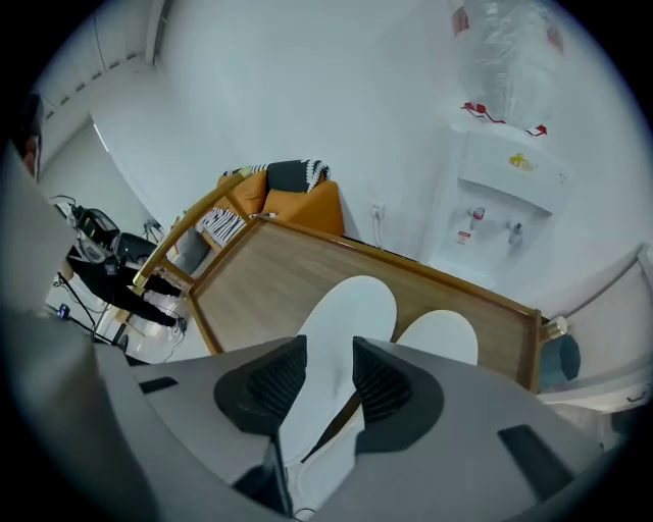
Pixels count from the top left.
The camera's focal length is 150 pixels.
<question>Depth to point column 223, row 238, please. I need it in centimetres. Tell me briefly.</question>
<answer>Depth: 100.3 cm.</answer>
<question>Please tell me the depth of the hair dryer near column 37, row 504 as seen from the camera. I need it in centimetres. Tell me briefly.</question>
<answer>I can't find the hair dryer in this picture.</answer>
